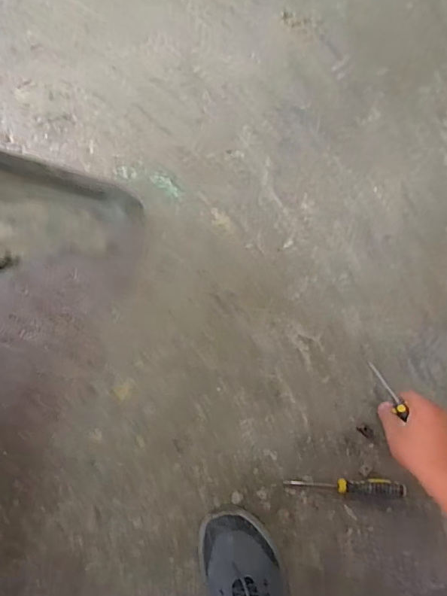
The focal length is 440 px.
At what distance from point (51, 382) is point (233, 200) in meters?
0.373

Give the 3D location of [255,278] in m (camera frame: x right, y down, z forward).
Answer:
(0.041, -0.020, 0.661)

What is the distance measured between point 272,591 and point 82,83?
75.4 cm

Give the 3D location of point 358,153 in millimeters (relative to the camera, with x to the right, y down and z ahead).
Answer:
(178, -185, 703)

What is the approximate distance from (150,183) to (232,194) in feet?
0.387

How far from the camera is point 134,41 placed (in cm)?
70.0

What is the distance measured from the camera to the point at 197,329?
64.3 cm

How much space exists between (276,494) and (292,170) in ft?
1.514

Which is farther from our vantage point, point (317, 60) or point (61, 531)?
point (317, 60)

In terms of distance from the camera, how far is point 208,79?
27.42 inches

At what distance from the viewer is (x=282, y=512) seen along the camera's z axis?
0.609 meters

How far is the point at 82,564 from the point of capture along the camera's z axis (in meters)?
0.561

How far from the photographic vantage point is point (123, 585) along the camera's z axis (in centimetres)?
56.0

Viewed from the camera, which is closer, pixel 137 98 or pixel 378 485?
pixel 378 485

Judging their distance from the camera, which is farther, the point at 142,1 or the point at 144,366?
the point at 142,1

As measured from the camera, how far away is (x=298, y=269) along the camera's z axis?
66.9cm

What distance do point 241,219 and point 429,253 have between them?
0.268m

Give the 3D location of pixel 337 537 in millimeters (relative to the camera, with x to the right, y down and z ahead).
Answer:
(166, 349, 607)

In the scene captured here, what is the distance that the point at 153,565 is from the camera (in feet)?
1.874

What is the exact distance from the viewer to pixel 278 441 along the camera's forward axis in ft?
2.063

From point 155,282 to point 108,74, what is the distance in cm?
30.2
